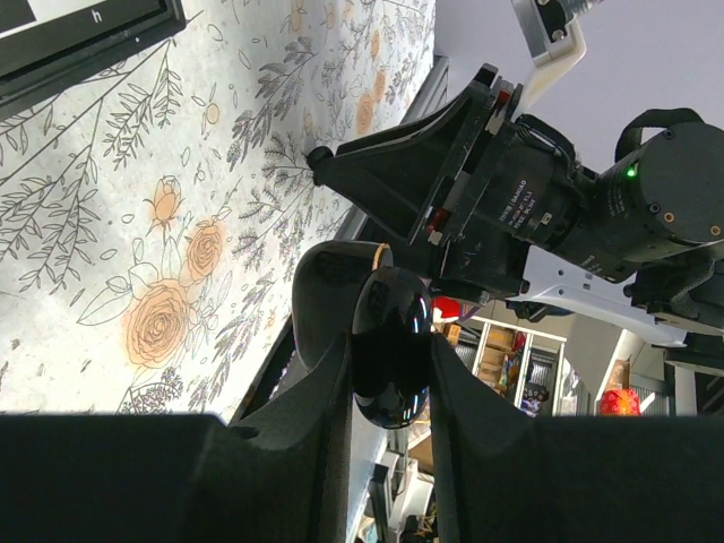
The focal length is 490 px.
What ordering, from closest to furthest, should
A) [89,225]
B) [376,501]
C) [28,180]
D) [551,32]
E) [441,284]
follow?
1. [28,180]
2. [89,225]
3. [551,32]
4. [441,284]
5. [376,501]

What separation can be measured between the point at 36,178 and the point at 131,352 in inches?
3.30

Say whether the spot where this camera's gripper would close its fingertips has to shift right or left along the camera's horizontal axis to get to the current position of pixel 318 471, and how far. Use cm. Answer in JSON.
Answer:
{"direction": "left", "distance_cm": 1.7}

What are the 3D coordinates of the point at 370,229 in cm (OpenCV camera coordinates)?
(0.9, -4.0, 46.8)

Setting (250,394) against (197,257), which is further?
(250,394)

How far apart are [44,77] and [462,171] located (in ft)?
0.644

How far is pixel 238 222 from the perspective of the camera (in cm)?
26.8

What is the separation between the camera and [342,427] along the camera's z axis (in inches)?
3.95

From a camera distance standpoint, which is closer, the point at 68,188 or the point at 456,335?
the point at 68,188

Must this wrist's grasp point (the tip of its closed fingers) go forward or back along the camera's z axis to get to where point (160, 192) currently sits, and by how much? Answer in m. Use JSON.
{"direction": "forward", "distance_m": 0.058}

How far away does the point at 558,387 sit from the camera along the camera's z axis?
3.905 m

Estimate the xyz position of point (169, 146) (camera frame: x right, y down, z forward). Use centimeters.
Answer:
(-7.8, -5.1, 20.6)

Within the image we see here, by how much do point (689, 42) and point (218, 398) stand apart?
2.084 ft

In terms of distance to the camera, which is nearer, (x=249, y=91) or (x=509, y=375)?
(x=249, y=91)

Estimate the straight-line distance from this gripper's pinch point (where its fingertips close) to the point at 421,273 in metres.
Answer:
0.334

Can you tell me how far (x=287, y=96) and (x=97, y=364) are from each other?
17.5cm

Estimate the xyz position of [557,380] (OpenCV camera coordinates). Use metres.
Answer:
(1.633, 0.913, 3.924)

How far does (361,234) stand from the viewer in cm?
45.9

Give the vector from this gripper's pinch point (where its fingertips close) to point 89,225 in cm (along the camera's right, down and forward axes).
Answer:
(-10.6, -3.6, 3.0)

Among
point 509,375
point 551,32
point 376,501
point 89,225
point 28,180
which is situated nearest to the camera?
point 28,180

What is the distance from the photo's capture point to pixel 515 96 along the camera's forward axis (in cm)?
25.1

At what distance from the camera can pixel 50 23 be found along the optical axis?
12.8cm

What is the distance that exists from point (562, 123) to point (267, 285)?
54.6 centimetres

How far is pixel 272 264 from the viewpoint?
1.030 ft

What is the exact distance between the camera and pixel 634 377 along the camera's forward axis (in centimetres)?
410.6

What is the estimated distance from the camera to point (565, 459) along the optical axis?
3.8 cm

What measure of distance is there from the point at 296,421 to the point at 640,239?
0.215 meters
